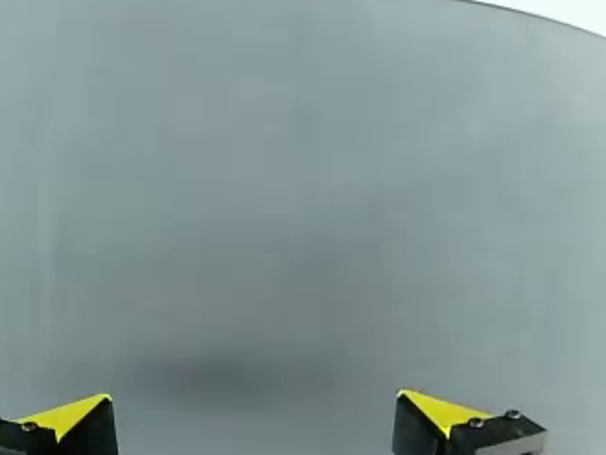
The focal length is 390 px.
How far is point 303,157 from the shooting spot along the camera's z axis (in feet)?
0.750

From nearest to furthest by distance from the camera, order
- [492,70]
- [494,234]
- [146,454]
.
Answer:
[146,454] → [494,234] → [492,70]

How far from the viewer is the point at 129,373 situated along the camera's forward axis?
0.198 metres

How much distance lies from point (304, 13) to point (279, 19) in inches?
0.77

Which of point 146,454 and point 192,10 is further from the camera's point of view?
point 192,10

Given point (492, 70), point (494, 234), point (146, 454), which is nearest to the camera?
point (146, 454)

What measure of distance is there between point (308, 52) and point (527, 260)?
19.7 centimetres

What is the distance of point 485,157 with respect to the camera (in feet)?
0.769

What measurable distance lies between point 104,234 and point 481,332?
236 mm

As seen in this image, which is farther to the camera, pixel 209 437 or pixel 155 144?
pixel 155 144

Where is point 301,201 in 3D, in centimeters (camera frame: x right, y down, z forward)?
(-0.1, -1.5, 22.3)

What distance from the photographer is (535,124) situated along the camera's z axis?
0.243 metres

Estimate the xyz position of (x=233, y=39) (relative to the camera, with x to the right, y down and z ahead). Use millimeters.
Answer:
(-45, -132, 246)

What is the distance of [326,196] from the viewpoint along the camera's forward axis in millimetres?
224

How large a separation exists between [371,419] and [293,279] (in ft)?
0.301

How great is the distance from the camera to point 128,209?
0.218m

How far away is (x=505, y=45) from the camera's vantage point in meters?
0.258

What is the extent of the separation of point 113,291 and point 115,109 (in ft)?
0.402

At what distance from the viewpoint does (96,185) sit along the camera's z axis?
221 mm

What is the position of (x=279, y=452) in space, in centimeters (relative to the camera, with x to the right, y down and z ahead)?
(-1.0, 12.5, 19.2)

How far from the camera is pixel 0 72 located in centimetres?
24.0

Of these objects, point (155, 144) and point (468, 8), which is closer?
point (155, 144)

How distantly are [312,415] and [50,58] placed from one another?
0.321 meters
